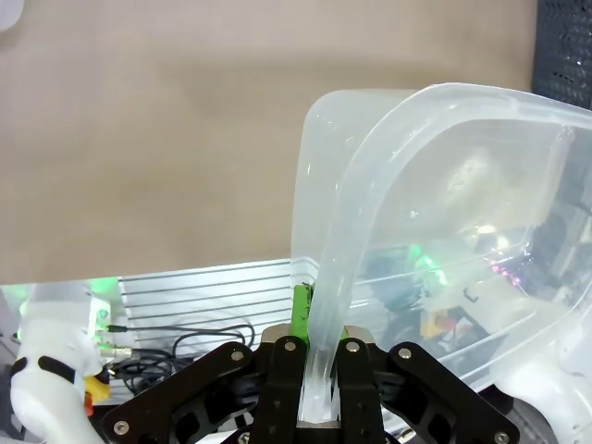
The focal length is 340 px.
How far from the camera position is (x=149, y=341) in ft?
1.937

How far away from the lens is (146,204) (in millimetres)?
332

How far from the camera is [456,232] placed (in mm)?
258

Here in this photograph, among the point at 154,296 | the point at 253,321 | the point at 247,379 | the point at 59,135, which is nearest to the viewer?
the point at 247,379

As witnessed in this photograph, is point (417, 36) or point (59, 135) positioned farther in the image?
point (417, 36)

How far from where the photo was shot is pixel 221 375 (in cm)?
9.3

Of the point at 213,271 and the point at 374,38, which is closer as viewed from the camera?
the point at 374,38

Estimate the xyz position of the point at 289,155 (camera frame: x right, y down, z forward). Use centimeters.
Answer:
(-0.8, -7.8, 36.3)

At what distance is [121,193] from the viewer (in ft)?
1.035

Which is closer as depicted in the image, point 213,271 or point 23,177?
point 23,177

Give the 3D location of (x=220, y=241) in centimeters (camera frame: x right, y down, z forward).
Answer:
(-8.9, 1.7, 38.6)

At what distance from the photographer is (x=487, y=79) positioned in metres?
0.402

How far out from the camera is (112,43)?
0.242m

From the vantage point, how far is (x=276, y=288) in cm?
64.6

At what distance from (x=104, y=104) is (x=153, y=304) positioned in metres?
0.398

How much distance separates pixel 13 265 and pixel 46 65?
0.235m

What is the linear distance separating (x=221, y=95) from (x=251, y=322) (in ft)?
1.596

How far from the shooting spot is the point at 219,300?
60.9cm

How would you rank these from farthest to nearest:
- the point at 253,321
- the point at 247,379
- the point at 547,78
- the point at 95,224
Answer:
1. the point at 253,321
2. the point at 547,78
3. the point at 95,224
4. the point at 247,379

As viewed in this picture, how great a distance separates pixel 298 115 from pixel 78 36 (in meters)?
0.241

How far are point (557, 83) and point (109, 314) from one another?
0.845 m

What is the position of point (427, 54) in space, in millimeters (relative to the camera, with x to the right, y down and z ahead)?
(162, -213, 354)

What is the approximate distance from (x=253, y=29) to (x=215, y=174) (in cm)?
15.5
